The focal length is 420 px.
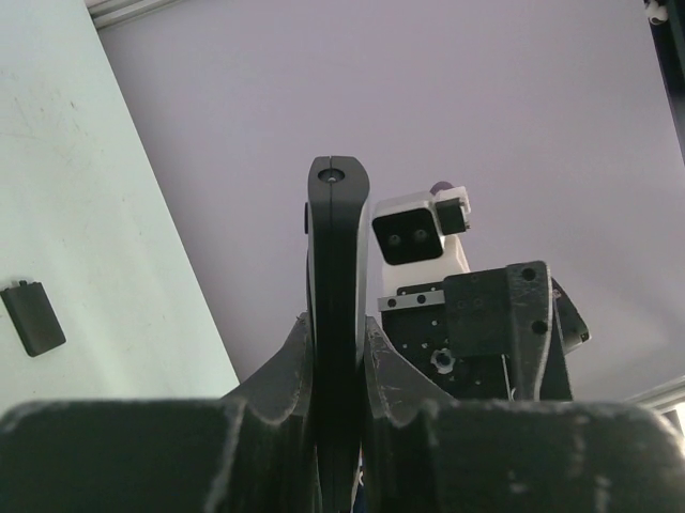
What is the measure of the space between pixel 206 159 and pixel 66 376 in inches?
19.25

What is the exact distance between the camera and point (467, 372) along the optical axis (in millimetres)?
256

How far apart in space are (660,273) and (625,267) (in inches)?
2.83

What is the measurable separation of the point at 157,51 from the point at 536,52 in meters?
0.672

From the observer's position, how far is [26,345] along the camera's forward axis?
31.8 centimetres

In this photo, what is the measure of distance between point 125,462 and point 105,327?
45.0 cm

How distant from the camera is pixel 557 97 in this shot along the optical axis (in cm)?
75.3

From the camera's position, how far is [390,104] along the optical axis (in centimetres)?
74.7

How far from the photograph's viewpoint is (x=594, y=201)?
2.556 feet

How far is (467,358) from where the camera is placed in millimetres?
257

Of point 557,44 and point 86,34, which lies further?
point 557,44

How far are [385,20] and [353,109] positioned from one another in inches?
6.40

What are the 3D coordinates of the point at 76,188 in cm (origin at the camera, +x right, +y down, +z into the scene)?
(-29.7, -7.9, 45.6)

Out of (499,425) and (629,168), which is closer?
(499,425)

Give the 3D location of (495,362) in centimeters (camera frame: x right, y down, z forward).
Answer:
(9.0, 6.2, 25.2)

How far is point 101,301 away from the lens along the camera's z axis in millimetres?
429

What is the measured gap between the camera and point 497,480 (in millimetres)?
35

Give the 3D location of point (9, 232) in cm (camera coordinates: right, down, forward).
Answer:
(-27.9, -2.3, 34.2)

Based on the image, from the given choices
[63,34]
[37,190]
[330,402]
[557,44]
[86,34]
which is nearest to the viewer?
[330,402]

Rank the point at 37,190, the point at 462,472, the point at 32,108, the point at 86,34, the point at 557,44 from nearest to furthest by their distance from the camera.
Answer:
the point at 462,472 < the point at 37,190 < the point at 32,108 < the point at 86,34 < the point at 557,44

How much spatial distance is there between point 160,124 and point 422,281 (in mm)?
646

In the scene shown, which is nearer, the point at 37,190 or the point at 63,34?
the point at 37,190

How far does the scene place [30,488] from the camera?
34 mm
